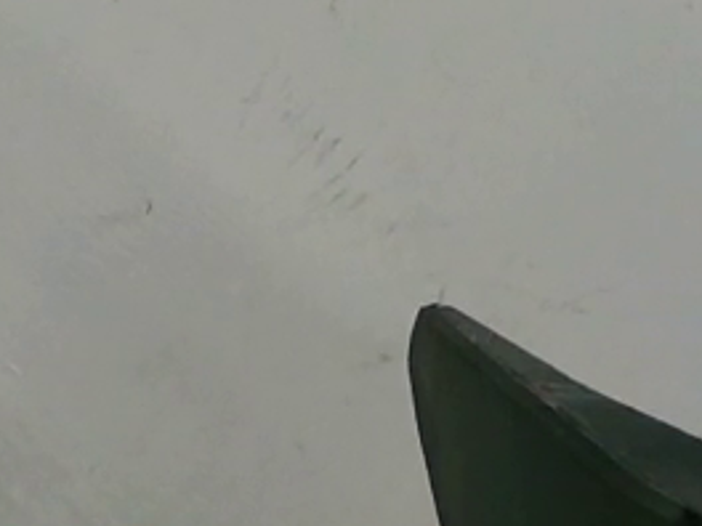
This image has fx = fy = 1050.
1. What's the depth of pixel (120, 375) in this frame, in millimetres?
~314 millimetres
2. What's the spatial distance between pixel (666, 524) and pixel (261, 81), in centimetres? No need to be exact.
~30 centimetres
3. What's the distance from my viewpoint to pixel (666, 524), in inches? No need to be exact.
~3 inches
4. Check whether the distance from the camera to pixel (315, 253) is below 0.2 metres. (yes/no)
no
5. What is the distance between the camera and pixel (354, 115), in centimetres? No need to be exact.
~38 centimetres
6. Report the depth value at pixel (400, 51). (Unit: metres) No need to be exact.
~0.40 metres
